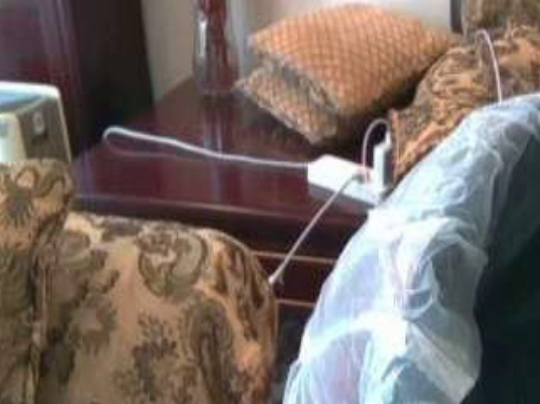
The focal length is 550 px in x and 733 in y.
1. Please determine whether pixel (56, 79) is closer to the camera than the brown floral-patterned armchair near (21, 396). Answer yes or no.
No
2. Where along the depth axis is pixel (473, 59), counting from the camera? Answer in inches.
Around 50.8in.
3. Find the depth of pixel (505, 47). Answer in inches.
Depth: 41.8in.
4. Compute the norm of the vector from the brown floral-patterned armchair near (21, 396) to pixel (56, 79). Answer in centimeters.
The distance is about 133.7cm.
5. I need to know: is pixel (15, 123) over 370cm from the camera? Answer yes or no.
No
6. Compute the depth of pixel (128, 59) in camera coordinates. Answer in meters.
The depth is 1.977m.
